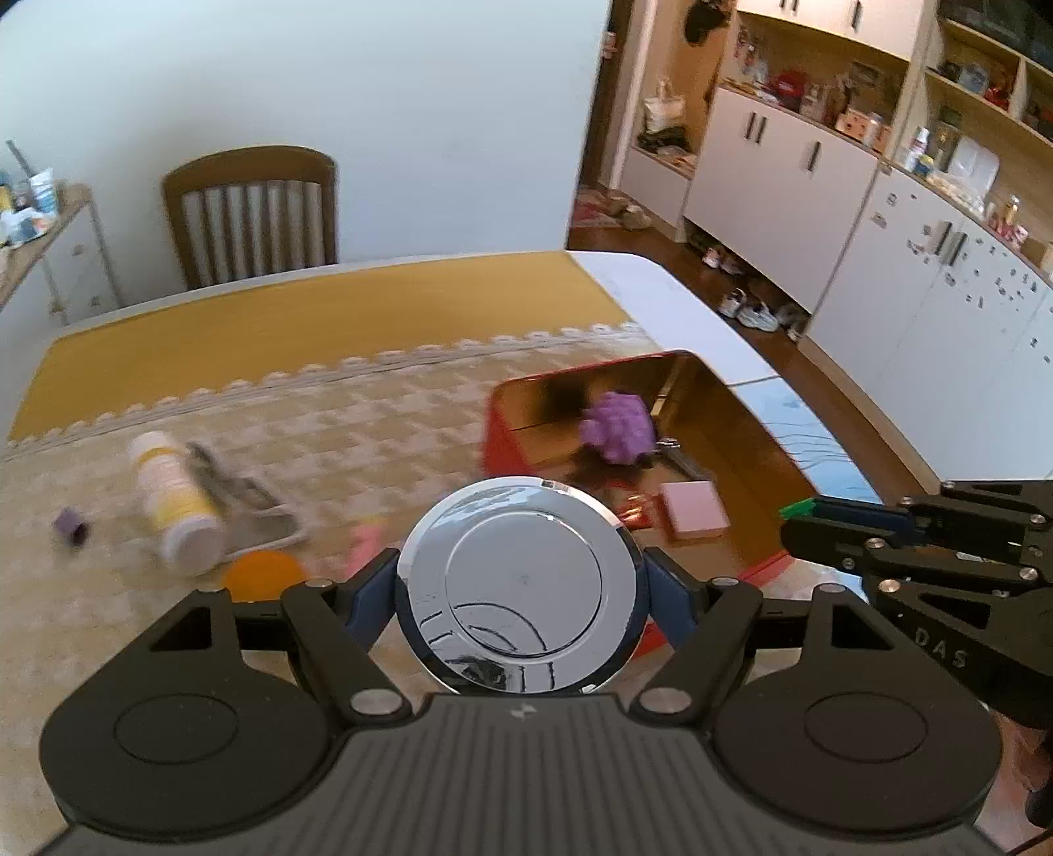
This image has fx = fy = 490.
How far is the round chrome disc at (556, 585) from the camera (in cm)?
12.9
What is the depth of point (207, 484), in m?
0.28
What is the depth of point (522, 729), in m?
0.06
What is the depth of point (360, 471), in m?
0.33
